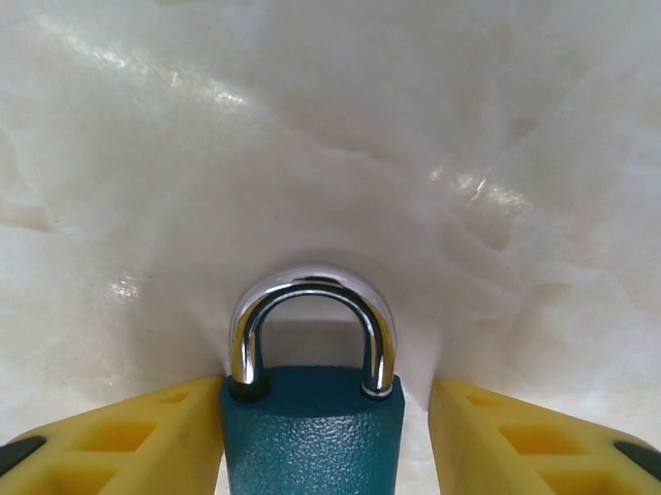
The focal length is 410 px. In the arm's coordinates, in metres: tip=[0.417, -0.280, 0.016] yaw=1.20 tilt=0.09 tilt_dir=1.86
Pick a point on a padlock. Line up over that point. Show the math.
Padlock: at (308, 430)
Going straight down, the gripper lands at: (327, 398)
Gap right in the image ≈ -0.005 m
Gap up in the image ≈ 0.007 m (measured parallel to the ground, though from here the point appears below the landing spot)
Image right, in the arm's axes = (cos(yaw), sin(yaw)) = (cos(1.20), sin(1.20)) = (0.362, 0.932)
Image up, in the arm's axes = (-sin(yaw), cos(yaw)) = (-0.932, 0.362)
Move = gap right × image right + gap up × image up = -0.005 × (0.362, 0.932) + 0.007 × (-0.932, 0.362) = (-0.008, -0.002) m
New position = tip + move = (0.417, -0.280) + (-0.008, -0.002) = (0.409, -0.282) m
Length of the move = √((-0.008)² + (-0.002)²) = 0.008 m
Lined up to begin with (within 0.02 m)? 0.008 < 0.02, so yes
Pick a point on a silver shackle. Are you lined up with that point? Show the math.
Silver shackle: at (338, 284)
Going straight down, the gripper lands at: (327, 398)
Gap right in the image ≈ 0.002 m
Gap up in the image ≈ 0.033 m
Image right, in the arm's axes = (cos(yaw), sin(yaw)) = (cos(1.20), sin(1.20)) = (0.362, 0.932)
Image up, in the arm's axes = (-sin(yaw), cos(yaw)) = (-0.932, 0.362)
Move = gap right × image right + gap up × image up = 0.002 × (0.362, 0.932) + 0.033 × (-0.932, 0.362) = (-0.030, 0.014) m
New position = tip + move = (0.417, -0.280) + (-0.030, 0.014) = (0.387, -0.266) m
Length of the move = √((-0.030)² + 0.014²) = 0.033 m
Lined up (within 0.02 m)? 0.033 ≥ 0.02, so no
